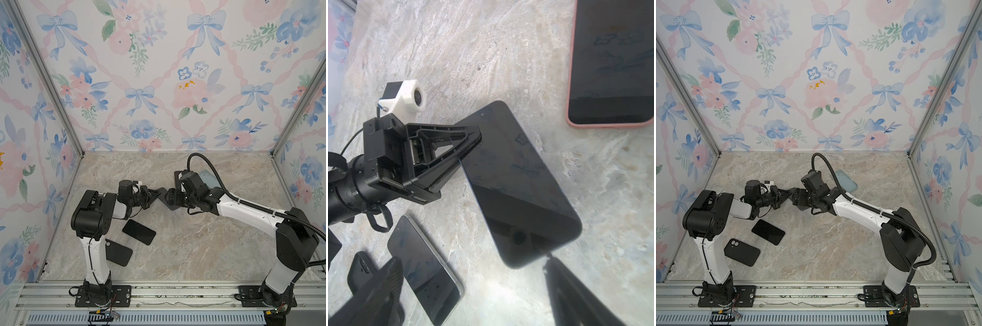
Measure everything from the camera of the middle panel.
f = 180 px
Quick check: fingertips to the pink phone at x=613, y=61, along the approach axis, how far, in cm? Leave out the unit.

14

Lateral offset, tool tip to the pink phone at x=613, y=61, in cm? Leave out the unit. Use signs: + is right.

14

